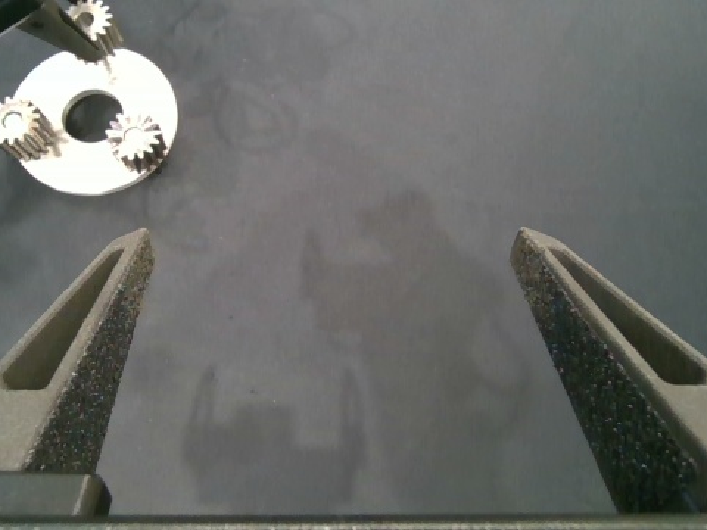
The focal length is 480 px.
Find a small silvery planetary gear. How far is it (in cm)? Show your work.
Pixel: (21, 131)
Edges: (1, 146), (38, 110)
Span in pixels = sqrt((38 - 1)^2 + (146 - 110)^2) = 52 px
Physical span: about 3.9 cm
Depth = focal length * physical span / span in pixels = 480 * 3.9 / 52 = 36.0 cm
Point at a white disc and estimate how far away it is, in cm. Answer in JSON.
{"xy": [80, 170], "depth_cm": 38.4}
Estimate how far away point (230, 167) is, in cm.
39.9
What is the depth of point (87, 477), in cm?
6.5
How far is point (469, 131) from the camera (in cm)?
41.7
